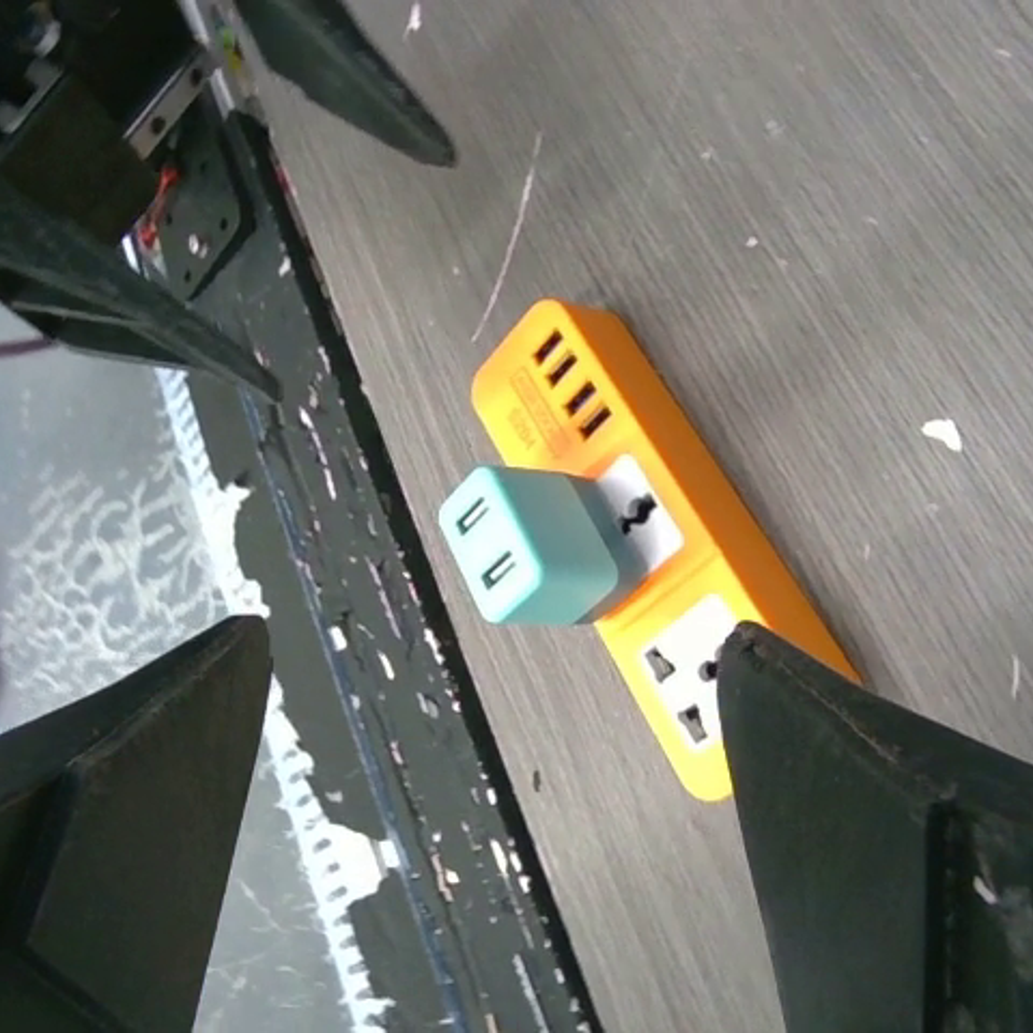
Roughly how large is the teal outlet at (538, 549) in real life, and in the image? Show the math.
Actual size ≈ 4.9 cm
Opposite edges: (498, 468), (576, 623)
Size in the image = √((576 − 498)² + (623 − 468)²) = 174 px
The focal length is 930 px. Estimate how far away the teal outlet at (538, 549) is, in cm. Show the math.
Depth = focal length × actual size / size in the image = 930 × 4.9 / 174 = 26.2 cm
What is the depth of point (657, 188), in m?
0.305
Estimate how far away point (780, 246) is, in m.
0.276
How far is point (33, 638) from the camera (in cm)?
63.4
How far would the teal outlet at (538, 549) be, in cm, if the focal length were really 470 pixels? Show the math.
Depth = focal length × actual size / size in the image = 470 × 4.9 / 174 = 13.2 cm
